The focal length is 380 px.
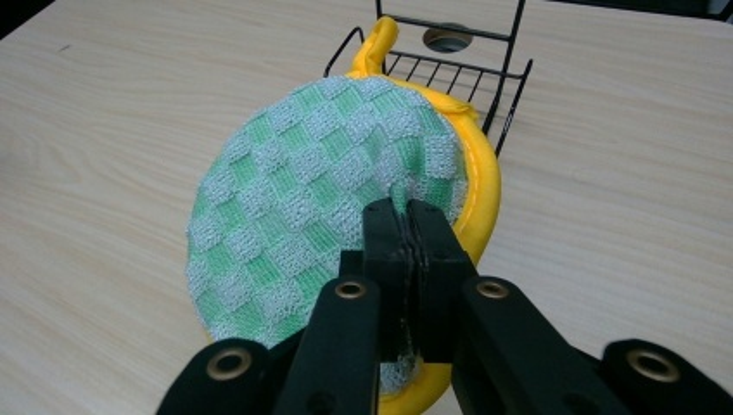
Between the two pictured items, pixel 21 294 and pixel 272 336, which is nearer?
pixel 272 336

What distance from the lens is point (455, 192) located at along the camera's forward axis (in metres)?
0.121

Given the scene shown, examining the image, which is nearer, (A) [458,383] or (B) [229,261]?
(A) [458,383]

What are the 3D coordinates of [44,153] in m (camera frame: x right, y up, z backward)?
(-0.318, 0.053, -0.368)

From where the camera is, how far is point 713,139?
28.0 cm

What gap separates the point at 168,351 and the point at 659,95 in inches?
16.64

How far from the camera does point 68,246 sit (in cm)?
30.4

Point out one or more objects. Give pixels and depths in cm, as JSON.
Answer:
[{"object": "green-and-yellow potholder", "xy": [329, 217], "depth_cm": 11.1}]

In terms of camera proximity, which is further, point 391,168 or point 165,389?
point 165,389

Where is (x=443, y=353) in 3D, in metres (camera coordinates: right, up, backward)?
(0.016, -0.030, -0.077)

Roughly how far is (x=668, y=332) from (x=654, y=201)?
0.303 ft

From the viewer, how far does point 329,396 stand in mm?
48

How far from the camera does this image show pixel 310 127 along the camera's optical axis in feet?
0.419

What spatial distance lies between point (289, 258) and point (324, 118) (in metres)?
0.048

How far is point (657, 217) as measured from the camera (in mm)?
254

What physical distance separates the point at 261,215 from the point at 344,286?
6.0cm

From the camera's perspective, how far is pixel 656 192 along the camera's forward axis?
0.864 feet

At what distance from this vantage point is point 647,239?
0.247 meters
